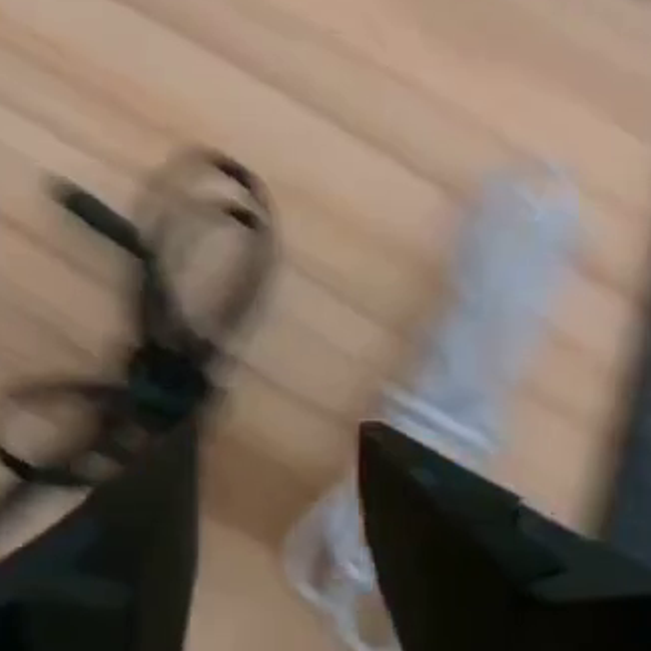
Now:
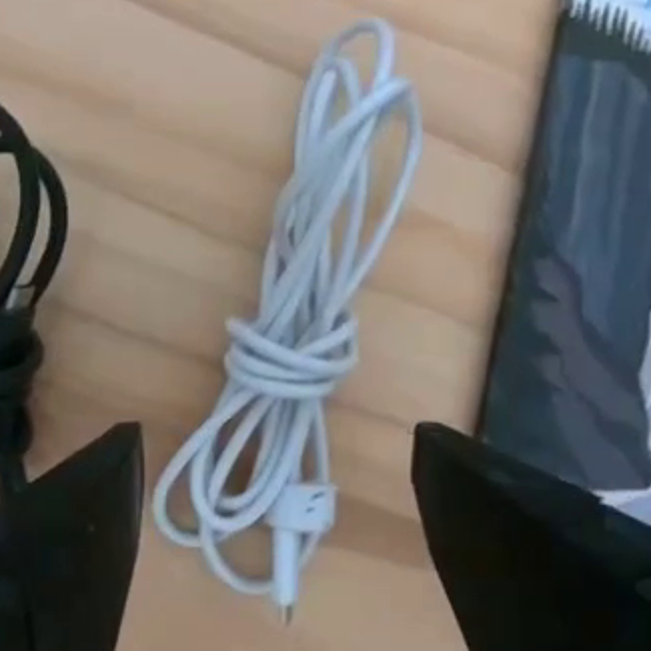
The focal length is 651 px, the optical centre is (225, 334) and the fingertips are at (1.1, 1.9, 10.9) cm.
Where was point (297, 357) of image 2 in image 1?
[456, 426]
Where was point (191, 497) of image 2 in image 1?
[335, 562]
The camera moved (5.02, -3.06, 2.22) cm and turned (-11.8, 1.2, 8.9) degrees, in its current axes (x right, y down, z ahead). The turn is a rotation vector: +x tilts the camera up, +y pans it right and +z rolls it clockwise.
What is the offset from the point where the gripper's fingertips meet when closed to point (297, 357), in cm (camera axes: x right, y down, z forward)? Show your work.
Match in image 1: (456, 426)
Lens distortion: small
With the camera's turn undone = (456, 426) rotated by (11.8, -1.2, -8.9) degrees = (441, 256)
Disparity in x = 441 − 297 = 144 px
Pixels from centre = 441 − 225 = 216 px
Depth = (focal length × move right − pixels from centre × move ahead) ÷ disparity = (651 × 5.02 − 216 × 2.22) ÷ 144 = (3268.02 − 479.52) ÷ 144 = 2788.5 ÷ 144 = 19.4 cm
Right of the camera = (x − centre x) × depth ÷ focal length = (297 − 225) × 19.4 ÷ 651 = 2.1 cm
Down from the camera = (y − centre y) × depth ÷ focal length = (357 − 334) × 19.4 ÷ 651 = 0.7 cm
Offset = (right, down, depth) − fingertips = (2.1, 0.7, 19.4) − (1.1, 1.9, 10.9) = (1.0, -1.2, 8.5) cm
Is that point where the fingertips would close? no
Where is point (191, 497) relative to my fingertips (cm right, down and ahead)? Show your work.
Match in image 1: (335, 562)
Lens distortion: small
With the camera's turn undone = (335, 562) rotated by (11.8, -1.2, -8.9) degrees = (339, 402)
Disparity in x = 339 − 191 = 148 px
Pixels from centre = 339 − 225 = 114 px
Depth = (focal length × move right − pixels from centre × move ahead) ÷ disparity = (651 × 5.02 − 114 × 2.22) ÷ 148 = (3268.02 − 253.08) ÷ 148 = 3014.94 ÷ 148 = 20.4 cm
Right of the camera = (x − centre x) × depth ÷ focal length = (191 − 225) × 20.4 ÷ 651 = -1.1 cm
Down from the camera = (y − centre y) × depth ÷ focal length = (497 − 334) × 20.4 ÷ 651 = 5.1 cm
Offset = (right, down, depth) − fingertips = (-1.1, 5.1, 20.4) − (1.1, 1.9, 10.9) = (-2.2, 3.2, 9.5) cm
Is that point where the fingertips would close? no
